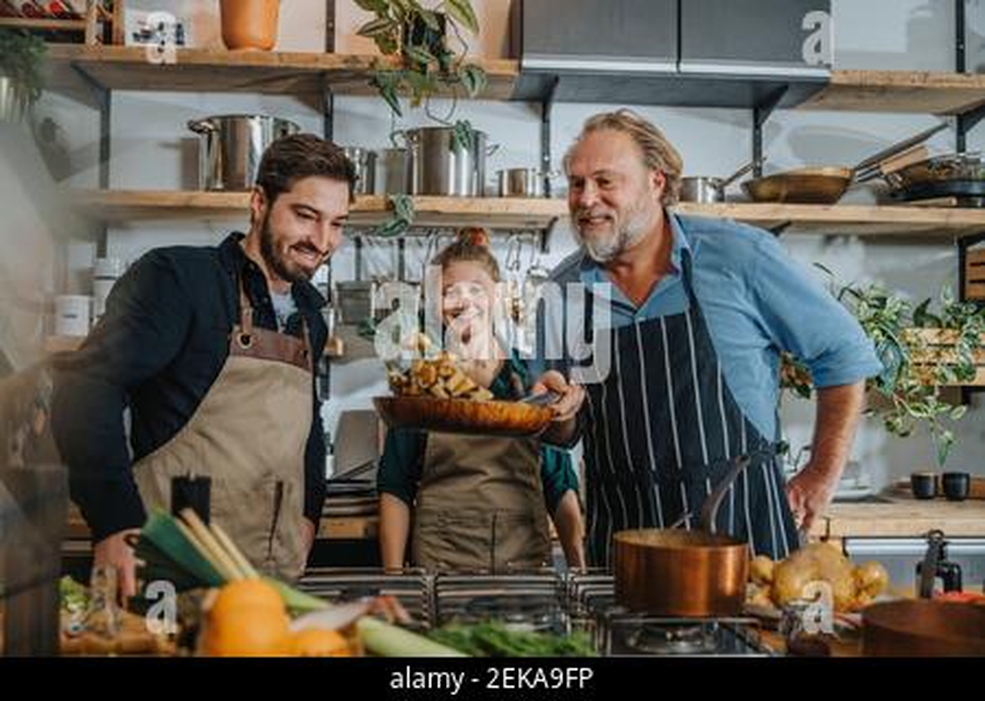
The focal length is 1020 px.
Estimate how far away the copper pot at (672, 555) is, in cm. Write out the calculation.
Edge pixels: (736, 458), (735, 615)
True size ≈ 16.7 cm
Apparent size = √((736 - 735)² + (615 - 458)²) = 157 px
Distance from the camera = focal length · true size / apparent size = 1020 · 16.7 / 157 = 108.5 cm
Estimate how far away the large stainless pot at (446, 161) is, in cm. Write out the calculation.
Edge pixels: (406, 148), (489, 148)
True size ≈ 22.4 cm
Apparent size = 489 - 406 = 83 px
Distance from the camera = focal length · true size / apparent size = 1020 · 22.4 / 83 = 275.3 cm
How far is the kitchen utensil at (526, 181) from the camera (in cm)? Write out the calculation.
Edge pixels: (497, 178), (556, 179)
True size ≈ 16.4 cm
Apparent size = √((556 - 497)² + (179 - 178)²) = 59 px
Distance from the camera = focal length · true size / apparent size = 1020 · 16.4 / 59 = 283.5 cm
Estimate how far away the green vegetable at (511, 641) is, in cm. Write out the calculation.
Edge pixels: (429, 637), (589, 640)
True size ≈ 14.9 cm
Apparent size = √((589 - 429)² + (640 - 637)²) = 160 px
Distance from the camera = focal length · true size / apparent size = 1020 · 14.9 / 160 = 95.0 cm
